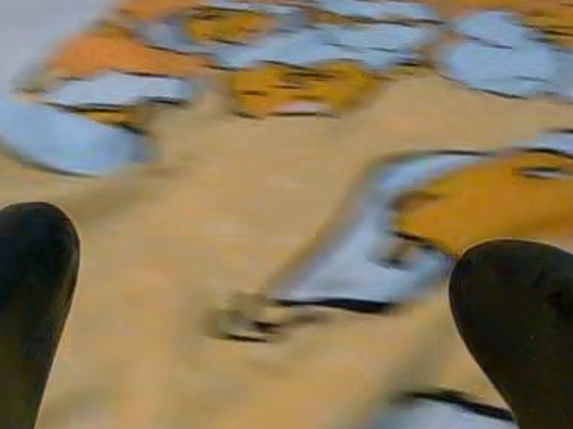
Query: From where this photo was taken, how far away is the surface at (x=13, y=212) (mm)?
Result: The camera is 90 mm from the surface at (x=13, y=212).
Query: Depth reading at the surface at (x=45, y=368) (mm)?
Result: Around 87 mm.
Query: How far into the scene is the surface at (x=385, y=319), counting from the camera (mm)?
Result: About 265 mm.
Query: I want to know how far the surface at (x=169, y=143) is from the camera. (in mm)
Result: Estimated at 402 mm.
